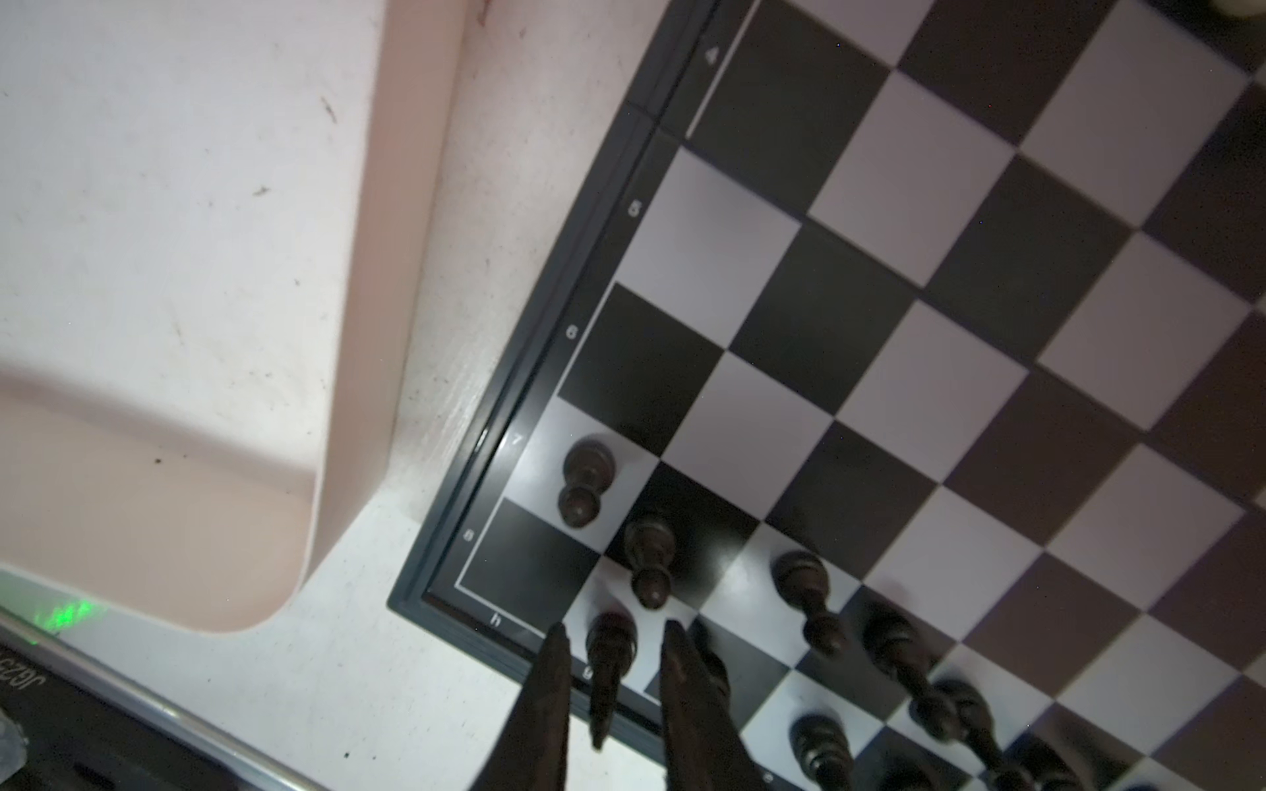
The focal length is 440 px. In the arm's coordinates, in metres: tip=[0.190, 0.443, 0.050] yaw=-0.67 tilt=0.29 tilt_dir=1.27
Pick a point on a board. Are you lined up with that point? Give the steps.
Board: pixel (719, 233)
Going straight down, the gripper lands at: (613, 596)
Error right in the picture ≈ 0.022 m
Error up in the picture ≈ 0.080 m
Picture right, in the arm's axes = (cos(yaw), sin(yaw)) = (cos(-0.67), sin(-0.67)) = (0.784, -0.621)
Picture up, in the arm's axes = (-sin(yaw), cos(yaw)) = (0.621, 0.784)
Move = error right · picture right + error up · picture up = 0.022 · (0.784, -0.621) + 0.080 · (0.621, 0.784) = (0.067, 0.049) m
Target = tip + move = (0.190, 0.443) + (0.067, 0.049) = (0.257, 0.492) m
Length of the move = √(0.067² + 0.049²) = 0.083 m
Lined up (within 0.02 m)? 0.083 ≥ 0.02, so no
